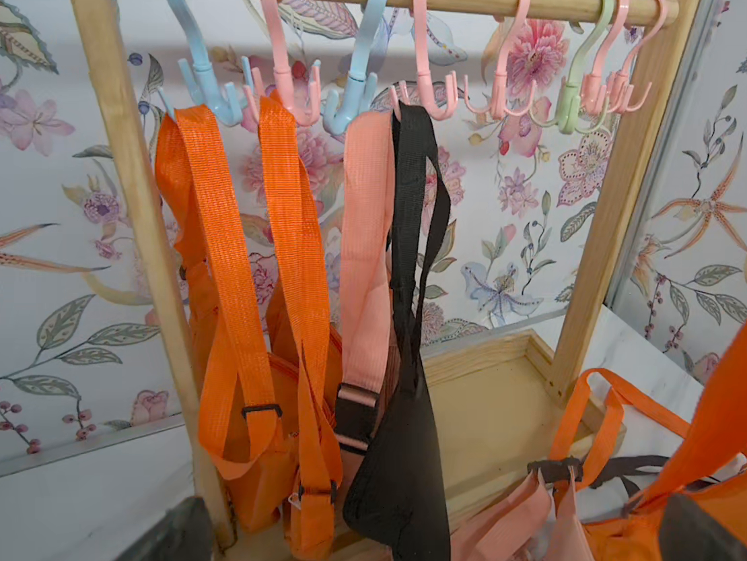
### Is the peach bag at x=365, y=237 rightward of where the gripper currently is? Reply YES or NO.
NO

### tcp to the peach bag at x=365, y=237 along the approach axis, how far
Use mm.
Close to 297 millimetres.

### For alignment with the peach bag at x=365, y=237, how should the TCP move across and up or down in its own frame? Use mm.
The gripper should go 63 millimetres to the left and 67 millimetres down.

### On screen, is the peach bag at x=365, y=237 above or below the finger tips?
In the photo, the peach bag at x=365, y=237 is above the finger tips.

